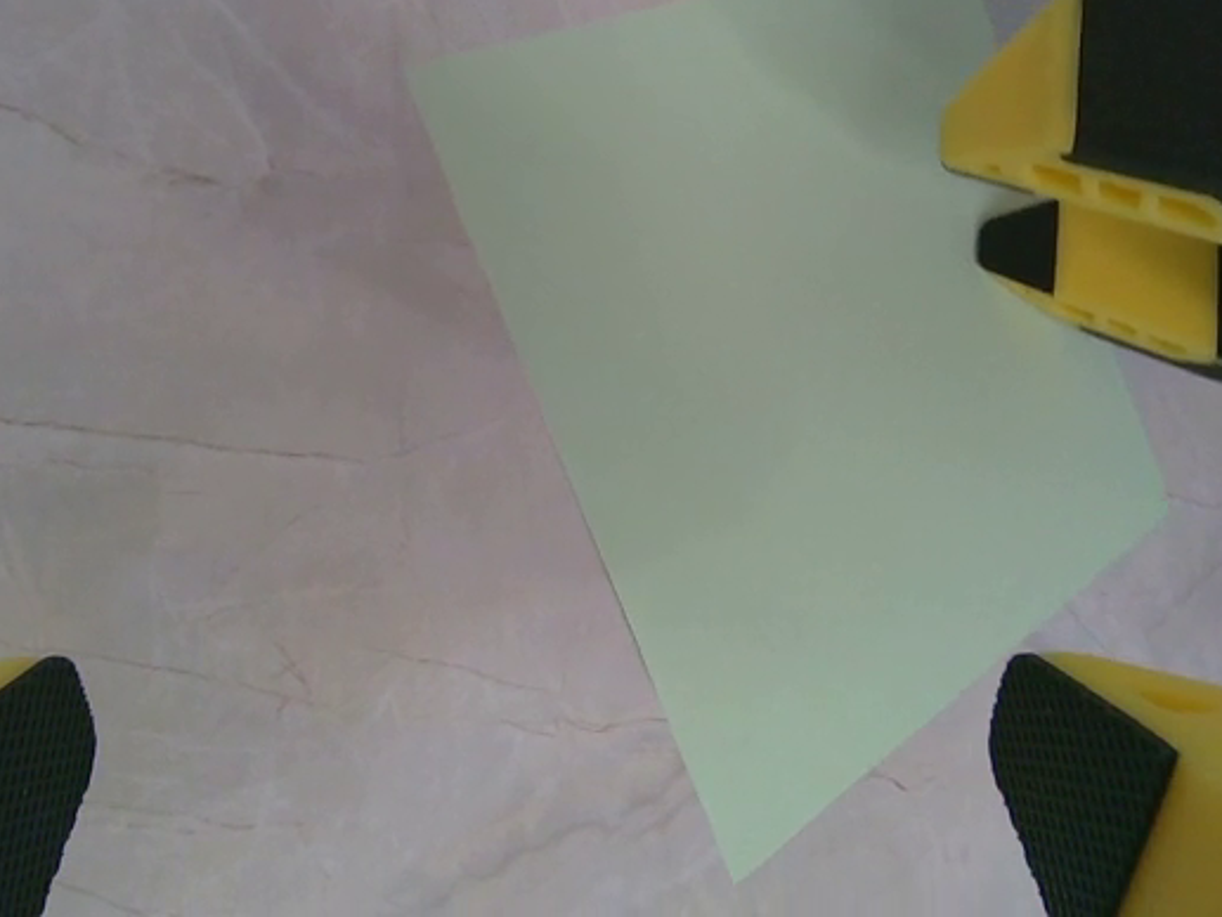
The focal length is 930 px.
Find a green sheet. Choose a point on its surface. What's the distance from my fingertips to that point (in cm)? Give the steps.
Where the fingertips would meet: at (538, 704), depth ≈ 9.3 cm
Green sheet: at (852, 466), depth ≈ 23.0 cm
Ahead = object depth − fingertip depth = 23.0 − 9.3 = 13.7 cm
Right of the fingertips ≈ 7.9 cm
Down from the fingertips ≈ -0.7 cm
Total distance = √(ahead² + right² + down²) = √(13.7² + 7.9² + (-0.7)²) = 15.8 cm
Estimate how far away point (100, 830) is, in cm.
15.0
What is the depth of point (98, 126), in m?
0.17
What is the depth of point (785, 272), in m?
0.23
